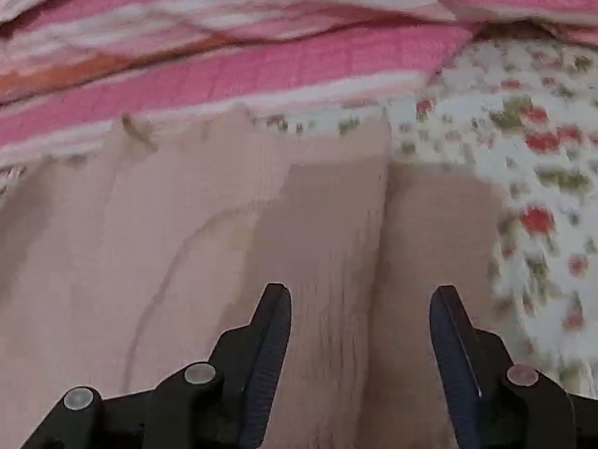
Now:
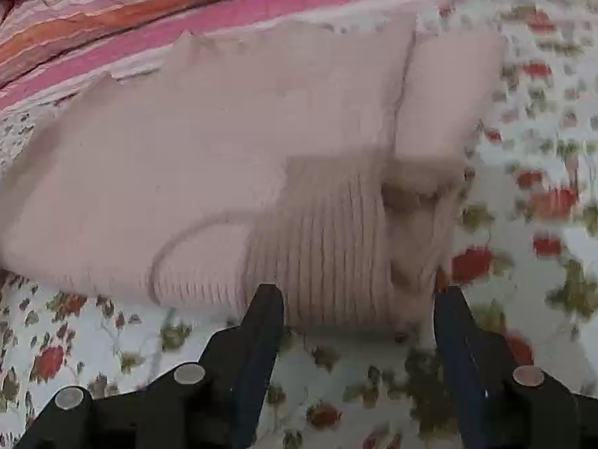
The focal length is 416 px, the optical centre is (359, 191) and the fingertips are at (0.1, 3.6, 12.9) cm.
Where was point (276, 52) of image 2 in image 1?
[221, 157]
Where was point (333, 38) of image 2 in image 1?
[287, 142]
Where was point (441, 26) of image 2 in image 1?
[418, 129]
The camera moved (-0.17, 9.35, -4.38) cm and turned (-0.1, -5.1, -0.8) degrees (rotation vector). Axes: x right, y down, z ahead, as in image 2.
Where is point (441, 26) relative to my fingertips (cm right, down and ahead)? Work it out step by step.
In image 1: (418, 129)
Lens distortion: too large to triangulate
Depth by eye ≈ 31.1 cm
Right of the camera ≈ 6.5 cm
Down from the camera ≈ -13.2 cm
Offset = (right, down, depth) − fingertips = (6.5, -13.2, 31.1) − (0.1, 3.6, 12.9) = (6.4, -16.8, 18.2) cm
Between the fingers? no
